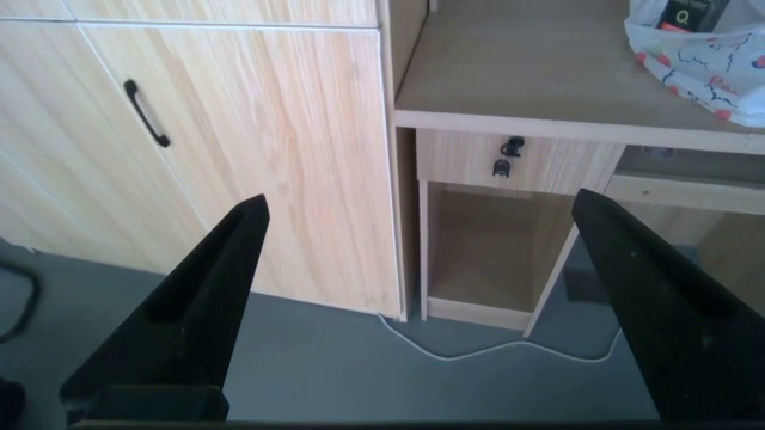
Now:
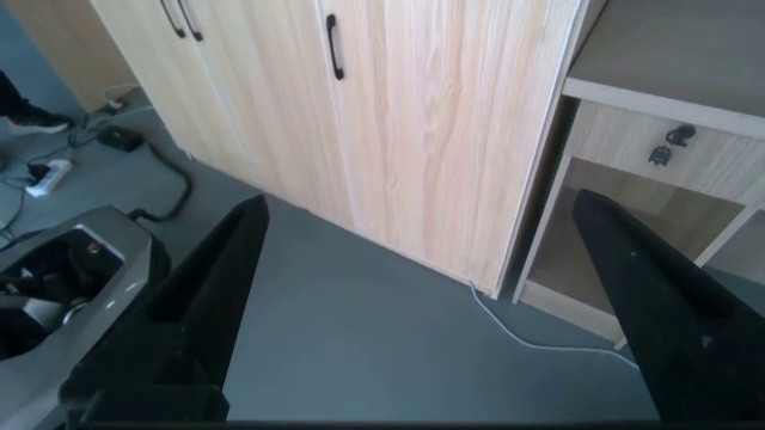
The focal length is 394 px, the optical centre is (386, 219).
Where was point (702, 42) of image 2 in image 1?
[512, 51]
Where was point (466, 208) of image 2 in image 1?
[345, 247]
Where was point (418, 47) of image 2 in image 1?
[237, 101]
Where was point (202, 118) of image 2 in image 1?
[27, 209]
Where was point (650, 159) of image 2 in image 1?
[495, 172]
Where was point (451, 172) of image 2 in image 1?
[317, 217]
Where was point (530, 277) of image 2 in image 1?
[430, 294]
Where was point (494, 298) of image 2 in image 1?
[403, 320]
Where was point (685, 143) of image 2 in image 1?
[518, 154]
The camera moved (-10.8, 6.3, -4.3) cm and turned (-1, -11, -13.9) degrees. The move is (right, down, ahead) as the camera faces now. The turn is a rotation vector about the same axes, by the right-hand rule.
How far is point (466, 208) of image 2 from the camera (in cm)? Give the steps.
Match in image 1: (345, 247)
Lens distortion: small
Without the rotation = (345, 247) rotated by (1, 11, 13.9) degrees = (415, 239)
Disparity in x = 415 - 466 = -51 px
Pixels from centre = 415 - 386 = 29 px
Depth = (focal length * move right - pixels from centre * move ahead) / disparity = (394 * (-10.8) - 29 * (-4.3)) / (-51) = (-4255.2 - (-124.7)) / (-51) = -4130.5 / (-51) = 81.0 cm
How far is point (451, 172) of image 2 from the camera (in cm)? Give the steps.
Match in image 1: (317, 217)
Lens distortion: small
Without the rotation = (317, 217) rotated by (1, 11, 13.9) degrees = (396, 203)
Disparity in x = 396 - 451 = -55 px
Pixels from centre = 396 - 386 = 10 px
Depth = (focal length * move right - pixels from centre * move ahead) / disparity = (394 * (-10.8) - 10 * (-4.3)) / (-55) = (-4255.2 - (-43)) / (-55) = -4212.2 / (-55) = 76.6 cm
